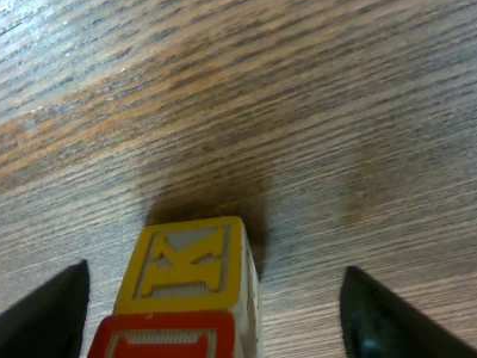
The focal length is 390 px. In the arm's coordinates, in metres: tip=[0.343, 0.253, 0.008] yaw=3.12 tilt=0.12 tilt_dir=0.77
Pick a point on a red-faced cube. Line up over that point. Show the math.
Red-faced cube: at (190, 334)
Where the gripper would land: (219, 232)
Offset right in the picture ≈ -0.003 m
Offset up in the picture ≈ 0.007 m (measured parallel to the ground, though from here the point appears below the landing spot)
Picture right, in the arm's axes = (cos(yaw), sin(yaw)) = (cos(3.12), sin(3.12)) = (-1.000, 0.022)
Picture up, in the arm's axes = (-sin(yaw), cos(yaw)) = (-0.022, -1.000)
Move = offset right * picture right + offset up * picture up = -0.003 * (-1.000, 0.022) + 0.007 * (-0.022, -1.000) = (0.003, -0.007) m
Target = tip + move = (0.343, 0.253) + (0.003, -0.007) = (0.346, 0.246) m
Distance to move = sqrt(0.003^2 + (-0.007)^2) = 0.008 m
Lined up to begin with (within 0.02 m)? 0.008 < 0.02, so yes
